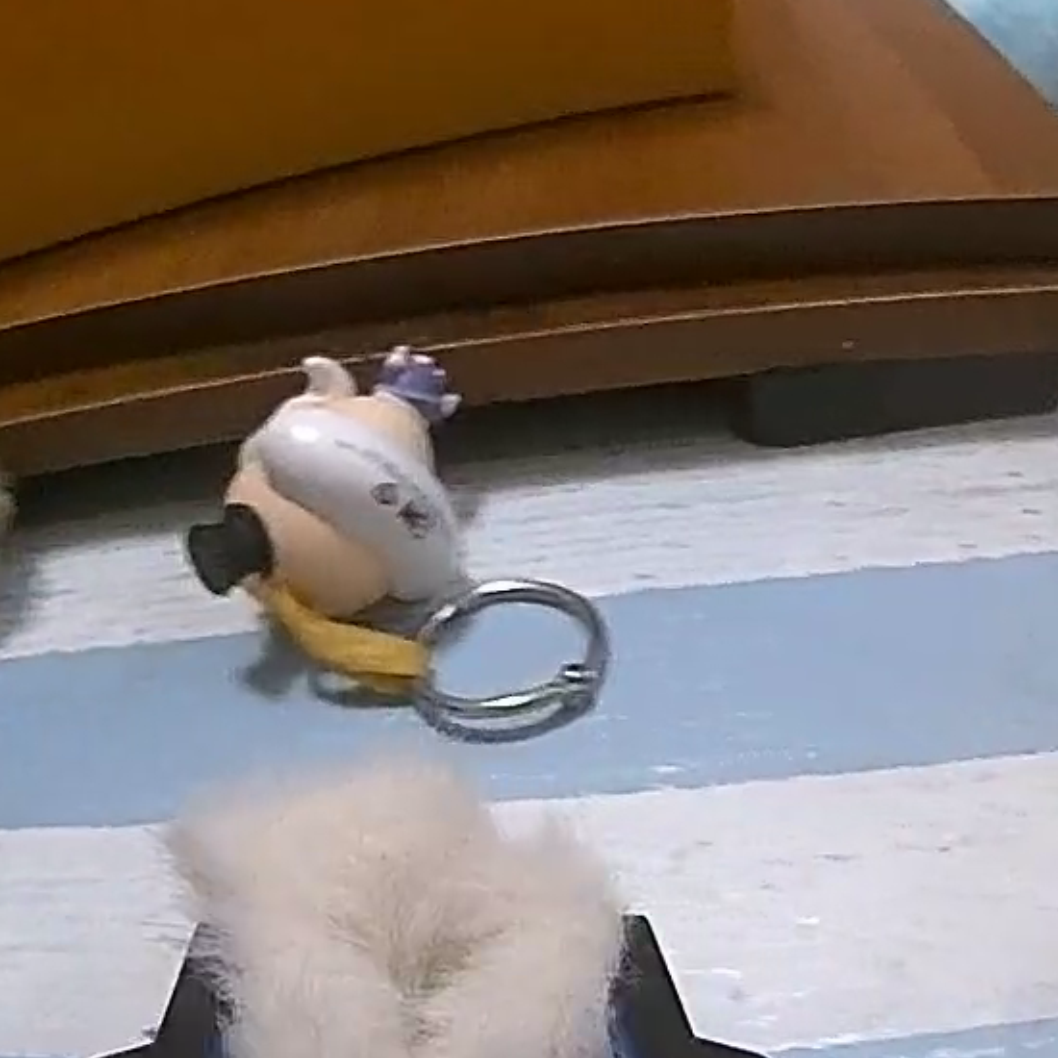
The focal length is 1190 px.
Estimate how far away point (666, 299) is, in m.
0.180
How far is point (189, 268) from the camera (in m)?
0.199
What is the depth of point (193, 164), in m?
0.211
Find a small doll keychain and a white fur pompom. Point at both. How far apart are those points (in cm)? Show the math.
Small doll keychain: at (339, 529), depth ≈ 16.1 cm
White fur pompom: at (414, 962), depth ≈ 10.4 cm
Gap in the image plane ≈ 4.6 cm
Depth gap = 16.1 - 10.4 = 5.7 cm
Total distance = √(gap in the image plane² + depth gap²) = √(4.6² + 5.7²) = 7.3 cm
